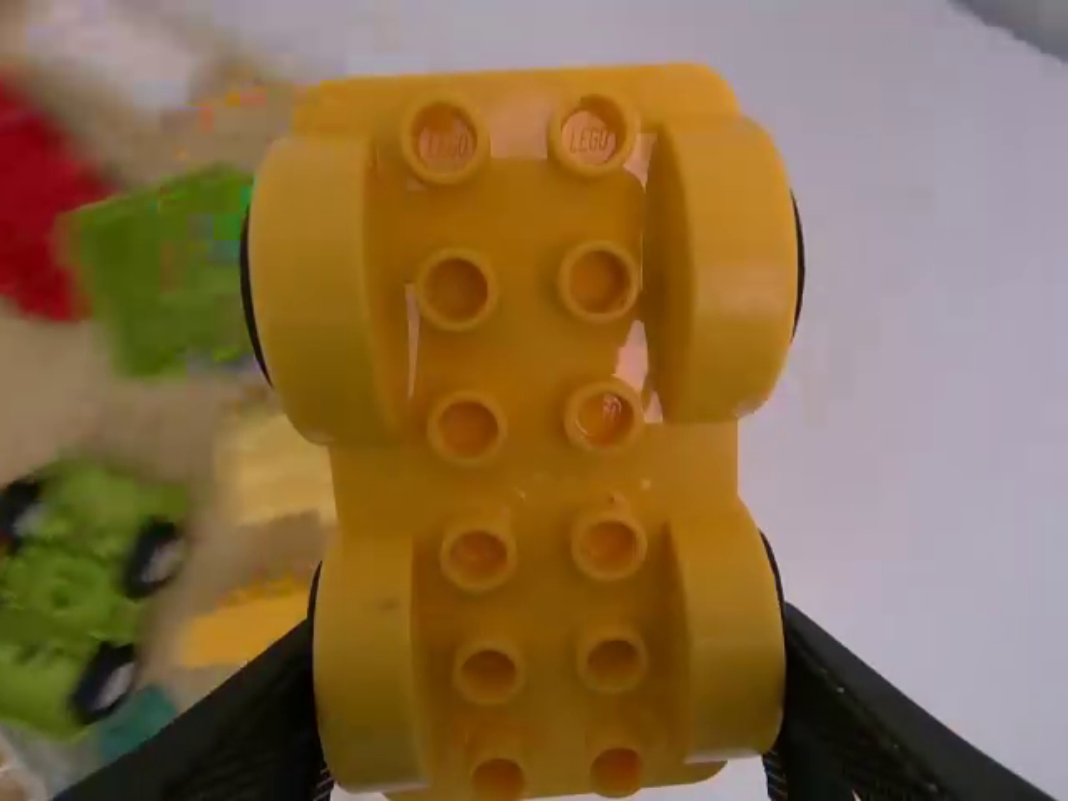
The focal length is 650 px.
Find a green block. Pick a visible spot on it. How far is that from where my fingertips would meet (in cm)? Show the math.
Where the fingertips would meet: at (551, 643), depth ≈ 9.5 cm
Green block: at (167, 267), depth ≈ 22.1 cm
Forward = object depth - fingertip depth = 22.1 - 9.5 = 12.6 cm
Right of the fingertips ≈ -13.1 cm
Down from the fingertips ≈ -8.2 cm
Total distance = √(forward² + right² + down²) = √(12.6² + (-13.1)² + (-8.2)²) = 19.9 cm
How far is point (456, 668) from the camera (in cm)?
7.3
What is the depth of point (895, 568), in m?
0.276
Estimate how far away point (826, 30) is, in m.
0.280
